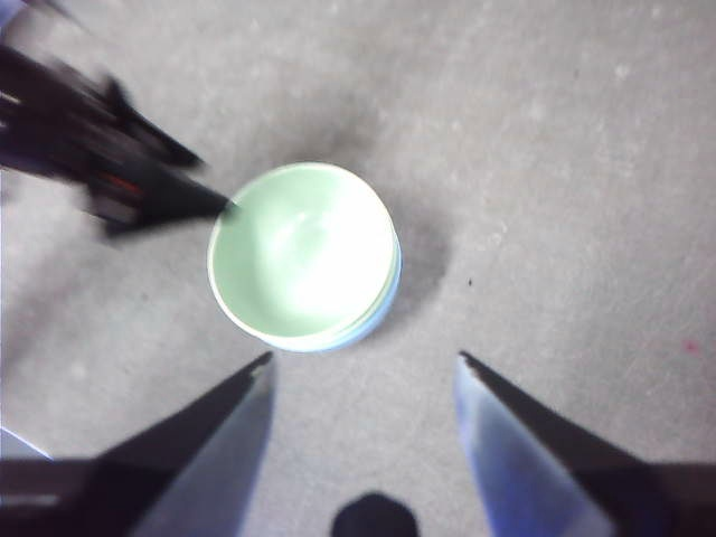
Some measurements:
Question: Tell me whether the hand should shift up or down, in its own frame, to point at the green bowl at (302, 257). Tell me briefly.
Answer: Move the gripper down.

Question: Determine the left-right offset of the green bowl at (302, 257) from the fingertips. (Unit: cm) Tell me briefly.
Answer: 5.4 centimeters left.

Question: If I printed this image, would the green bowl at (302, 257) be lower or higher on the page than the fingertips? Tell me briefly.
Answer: The green bowl at (302, 257) is higher in the image.

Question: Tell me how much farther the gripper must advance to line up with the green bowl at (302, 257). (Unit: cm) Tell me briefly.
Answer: That'd be 28.6 centimeters.

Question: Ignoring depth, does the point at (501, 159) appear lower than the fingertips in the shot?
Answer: No.

